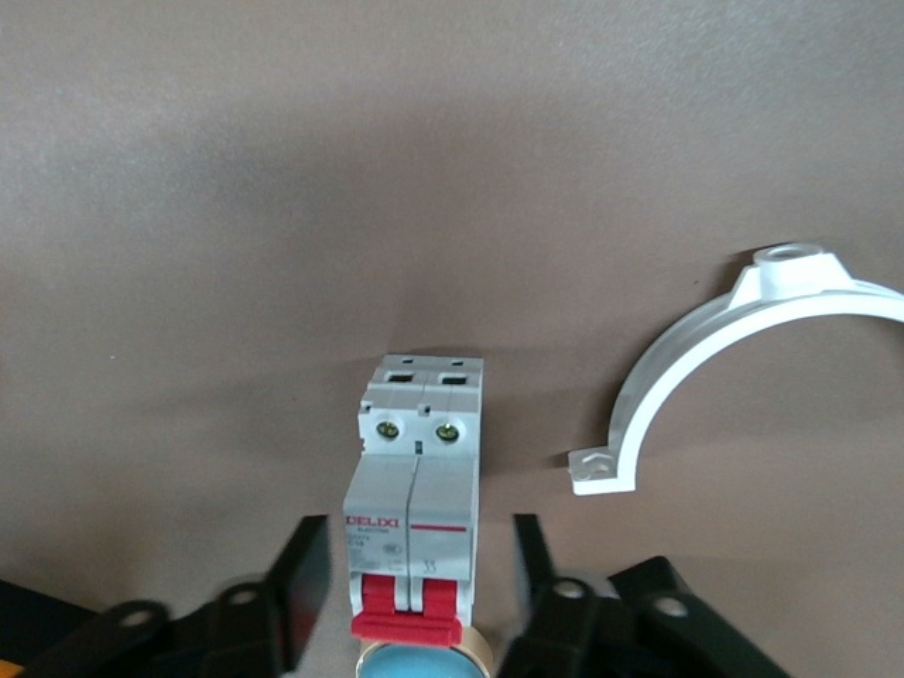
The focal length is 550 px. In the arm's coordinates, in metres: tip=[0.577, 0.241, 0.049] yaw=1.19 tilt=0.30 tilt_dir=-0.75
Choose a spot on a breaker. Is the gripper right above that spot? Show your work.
Breaker: pixel (410, 507)
Going straight down, the gripper lands at: (419, 540)
Offset right in the picture: about -0.001 m
Offset up in the picture: about 0.020 m
Picture right, in the arm's axes = (cos(yaw), sin(yaw)) = (cos(1.19), sin(1.19)) = (0.372, 0.928)
Picture up, in the arm's axes = (-sin(yaw), cos(yaw)) = (-0.928, 0.372)
Move = offset right * picture right + offset up * picture up = -0.001 * (0.372, 0.928) + 0.020 * (-0.928, 0.372) = (-0.019, 0.007) m
Target = tip + move = (0.577, 0.241) + (-0.019, 0.007) = (0.558, 0.248) m
Length of the move = sqrt((-0.019)^2 + 0.007^2) = 0.02025 m
Lined up (within 0.02 m)? 0.02025 >= 0.02, so no
